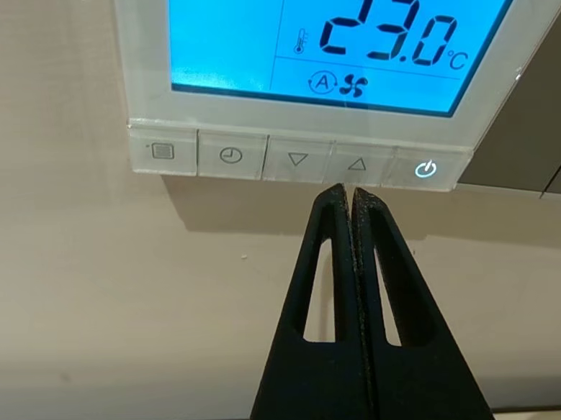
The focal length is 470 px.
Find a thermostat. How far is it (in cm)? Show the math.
Position in the image: (153, 106)
Edge pixels: (124, 71), (523, 71)
Apparent size = 523 - 124 = 399 px
Actual size ≈ 8.6 cm
Depth = focal length × actual size / apparent size = 470 × 8.6 / 399 = 10.1 cm
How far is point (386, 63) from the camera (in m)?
0.101
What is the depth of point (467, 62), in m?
0.102
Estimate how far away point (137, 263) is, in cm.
17.4
